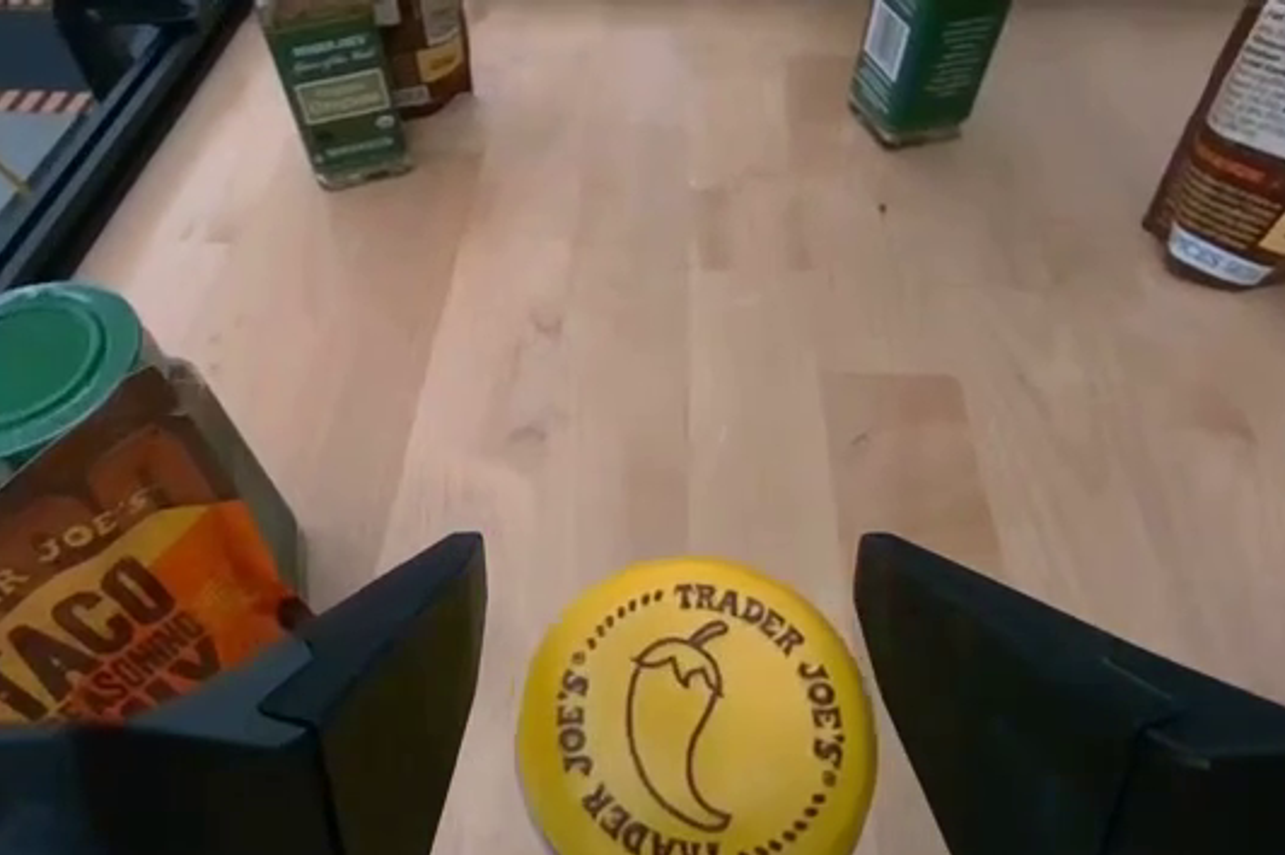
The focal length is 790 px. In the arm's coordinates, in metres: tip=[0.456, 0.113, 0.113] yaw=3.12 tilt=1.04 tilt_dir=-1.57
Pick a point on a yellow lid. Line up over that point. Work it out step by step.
Yellow lid: at (696, 740)
Where the gripper would land: (670, 592)
Error right in the picture ≈ 0.002 m
Error up in the picture ≈ -0.021 m
Picture right, in the arm's axes = (cos(yaw), sin(yaw)) = (cos(3.12), sin(3.12)) = (-1.000, 0.022)
Picture up, in the arm's axes = (-sin(yaw), cos(yaw)) = (-0.022, -1.000)
Move = error right × picture right + error up × picture up = 0.002 × (-1.000, 0.022) + (-0.021) × (-0.022, -1.000) = (-0.002, 0.021) m
New position = tip + move = (0.456, 0.113) + (-0.002, 0.021) = (0.454, 0.134) m
Distance to move = √((-0.002)² + 0.021²) = 0.021 m
Lined up before the move (within 0.02 m)? 0.021 ≥ 0.02, so no
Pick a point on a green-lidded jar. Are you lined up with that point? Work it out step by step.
Green-lidded jar: at (25, 363)
Where the gripper would land: (670, 592)
Error right in the picture ≈ -0.118 m
Error up in the picture ≈ 0.048 m
Picture right, in the arm's axes = (cos(yaw), sin(yaw)) = (cos(3.12), sin(3.12)) = (-1.000, 0.022)
Picture up, in the arm's axes = (-sin(yaw), cos(yaw)) = (-0.022, -1.000)
Move = error right × picture right + error up × picture up = -0.118 × (-1.000, 0.022) + 0.048 × (-0.022, -1.000) = (0.117, -0.051) m
New position = tip + move = (0.456, 0.113) + (0.117, -0.051) = (0.573, 0.062) m
Distance to move = √(0.117² + (-0.051)²) = 0.128 m
Lined up (within 0.02 m)? 0.128 ≥ 0.02, so no
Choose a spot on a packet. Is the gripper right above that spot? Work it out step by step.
Packet: at (1259, 192)
Where the gripper would land: (670, 592)
Error right in the picture ≈ 0.219 m
Error up in the picture ≈ 0.187 m
Picture right, in the arm's axes = (cos(yaw), sin(yaw)) = (cos(3.12), sin(3.12)) = (-1.000, 0.022)
Picture up, in the arm's axes = (-sin(yaw), cos(yaw)) = (-0.022, -1.000)
Move = error right × picture right + error up × picture up = 0.219 × (-1.000, 0.022) + 0.187 × (-0.022, -1.000) = (-0.223, -0.182) m
New position = tip + move = (0.456, 0.113) + (-0.223, -0.182) = (0.233, -0.069) m
Distance to move = √((-0.223)² + (-0.182)²) = 0.288 m
Lined up (within 0.02 m)? 0.288 ≥ 0.02, so no
